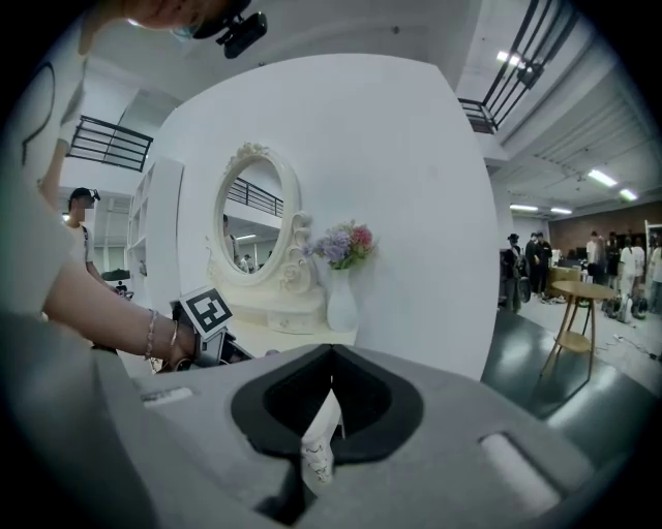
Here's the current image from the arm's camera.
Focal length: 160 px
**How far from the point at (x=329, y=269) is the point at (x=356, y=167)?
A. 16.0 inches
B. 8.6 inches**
A.

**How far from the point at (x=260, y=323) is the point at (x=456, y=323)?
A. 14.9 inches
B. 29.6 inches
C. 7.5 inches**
B.

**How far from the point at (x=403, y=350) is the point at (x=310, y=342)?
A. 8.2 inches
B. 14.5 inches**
B.

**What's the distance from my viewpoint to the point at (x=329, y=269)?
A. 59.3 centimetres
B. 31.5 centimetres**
A.

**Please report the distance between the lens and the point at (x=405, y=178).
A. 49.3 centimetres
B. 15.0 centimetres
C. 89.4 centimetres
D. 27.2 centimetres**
A.

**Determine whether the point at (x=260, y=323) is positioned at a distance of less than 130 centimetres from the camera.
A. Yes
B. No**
A.

